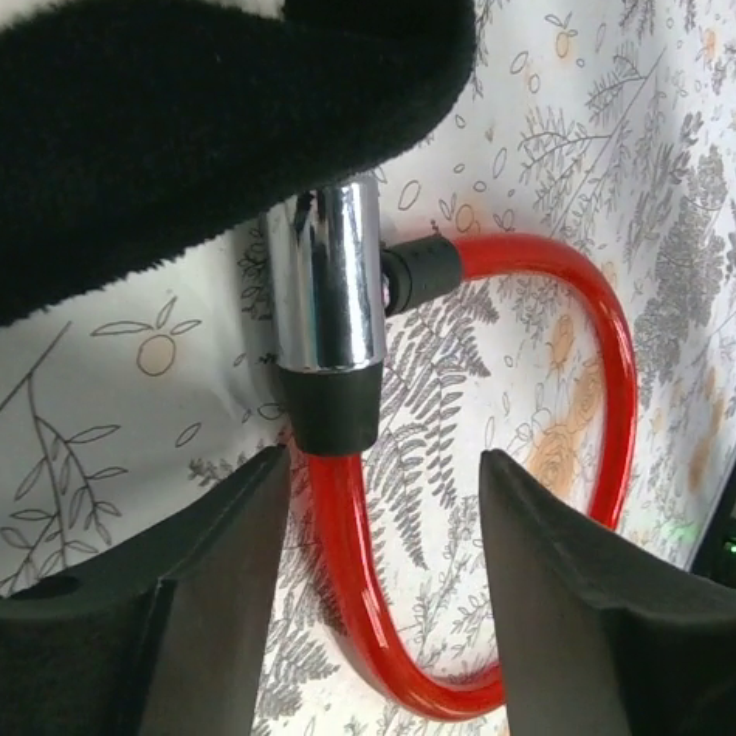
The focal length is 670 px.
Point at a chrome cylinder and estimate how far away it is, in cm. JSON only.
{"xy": [324, 225], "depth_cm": 13.4}
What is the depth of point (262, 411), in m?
0.154
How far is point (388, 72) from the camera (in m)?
0.099
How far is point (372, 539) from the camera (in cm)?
19.5
